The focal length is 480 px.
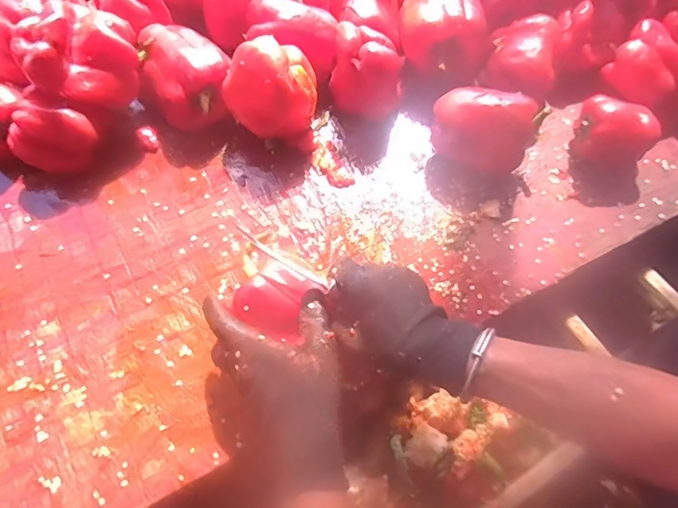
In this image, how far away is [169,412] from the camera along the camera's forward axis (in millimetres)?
438

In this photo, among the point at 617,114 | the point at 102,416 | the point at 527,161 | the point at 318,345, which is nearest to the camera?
the point at 318,345

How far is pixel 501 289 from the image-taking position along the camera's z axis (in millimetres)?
476

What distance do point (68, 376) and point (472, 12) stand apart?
55.5cm

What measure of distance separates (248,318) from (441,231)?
0.226m

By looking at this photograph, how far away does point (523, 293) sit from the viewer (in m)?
0.472

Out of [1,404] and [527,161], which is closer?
[1,404]

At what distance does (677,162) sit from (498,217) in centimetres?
23.1

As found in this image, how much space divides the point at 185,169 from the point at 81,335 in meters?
0.199

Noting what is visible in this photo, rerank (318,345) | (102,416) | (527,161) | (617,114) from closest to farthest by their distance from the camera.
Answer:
(318,345)
(102,416)
(617,114)
(527,161)

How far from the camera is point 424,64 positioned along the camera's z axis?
1.841 feet

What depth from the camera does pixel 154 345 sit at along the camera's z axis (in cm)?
46.1

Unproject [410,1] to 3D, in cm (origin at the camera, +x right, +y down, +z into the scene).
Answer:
(8.3, -29.2, 54.2)

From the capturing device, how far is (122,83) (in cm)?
50.6

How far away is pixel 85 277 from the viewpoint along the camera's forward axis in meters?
0.491

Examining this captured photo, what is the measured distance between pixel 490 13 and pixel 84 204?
0.509m

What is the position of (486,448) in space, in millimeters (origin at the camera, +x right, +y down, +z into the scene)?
(139, 182, 455)

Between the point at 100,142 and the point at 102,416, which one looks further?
the point at 100,142

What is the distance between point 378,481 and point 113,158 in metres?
0.440

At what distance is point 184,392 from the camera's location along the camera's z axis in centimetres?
44.4

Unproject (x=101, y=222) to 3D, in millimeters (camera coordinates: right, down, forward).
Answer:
(-250, -34, 516)

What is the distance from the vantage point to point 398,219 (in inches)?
20.09

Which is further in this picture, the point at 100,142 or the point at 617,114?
the point at 100,142
